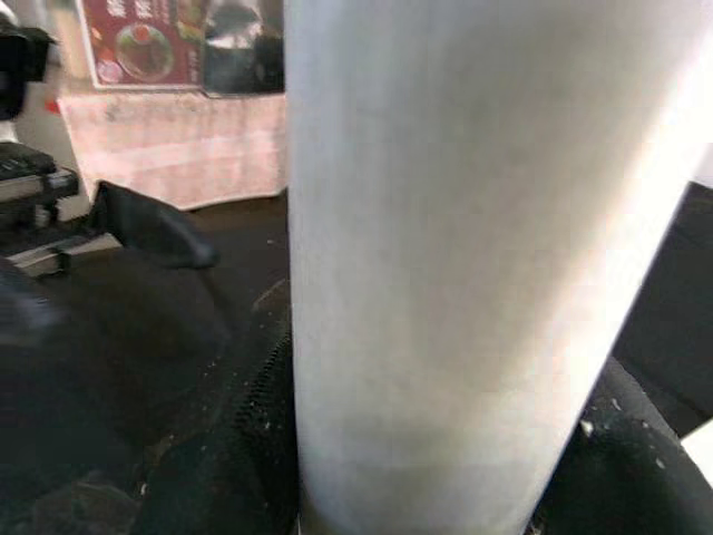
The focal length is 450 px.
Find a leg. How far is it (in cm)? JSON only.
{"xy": [445, 255], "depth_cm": 4.7}
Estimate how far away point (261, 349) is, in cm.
6.6
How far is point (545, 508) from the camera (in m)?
0.064
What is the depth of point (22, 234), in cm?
19.3
